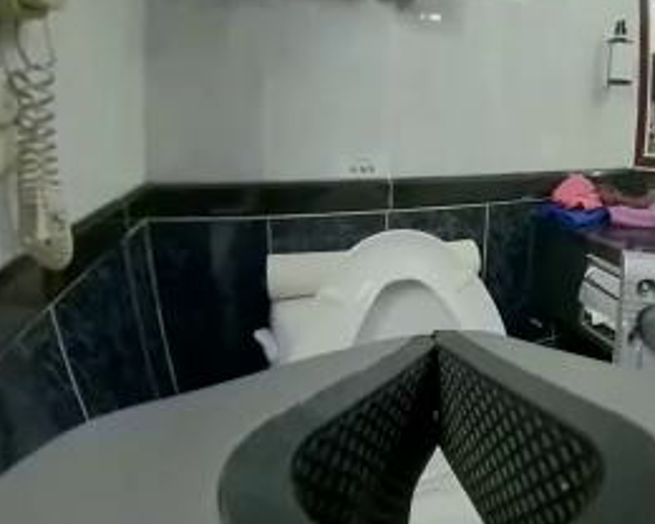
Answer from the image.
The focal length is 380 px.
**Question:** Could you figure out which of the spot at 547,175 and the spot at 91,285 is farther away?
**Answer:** The spot at 547,175

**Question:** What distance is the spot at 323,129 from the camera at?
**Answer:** 678 mm

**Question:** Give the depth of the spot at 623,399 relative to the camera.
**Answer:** 67 mm

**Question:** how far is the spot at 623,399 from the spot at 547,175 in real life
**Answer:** 852 mm

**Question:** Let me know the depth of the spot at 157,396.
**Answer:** 726 mm

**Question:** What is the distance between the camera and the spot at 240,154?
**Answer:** 681 mm

